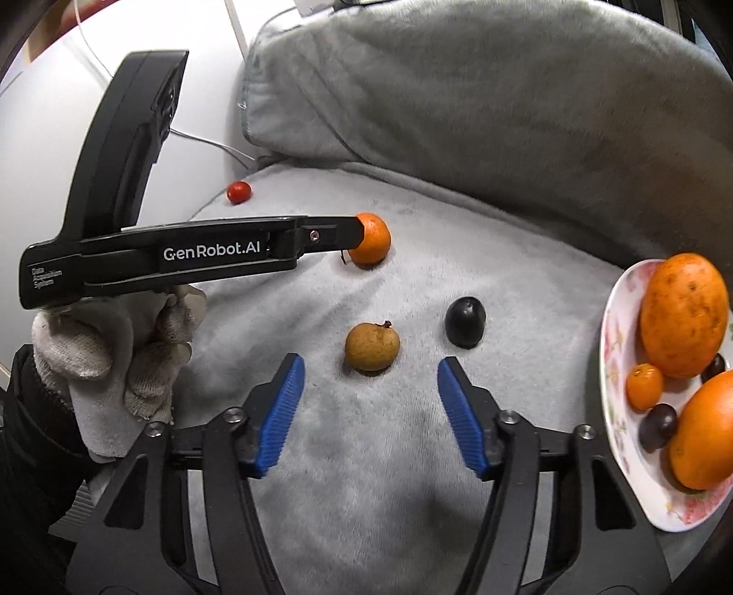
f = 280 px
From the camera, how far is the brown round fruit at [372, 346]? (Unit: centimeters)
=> It's about 14.2 cm away.
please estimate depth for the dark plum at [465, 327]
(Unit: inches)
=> Around 5.6 in.
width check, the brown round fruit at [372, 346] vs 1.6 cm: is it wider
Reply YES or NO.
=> YES.
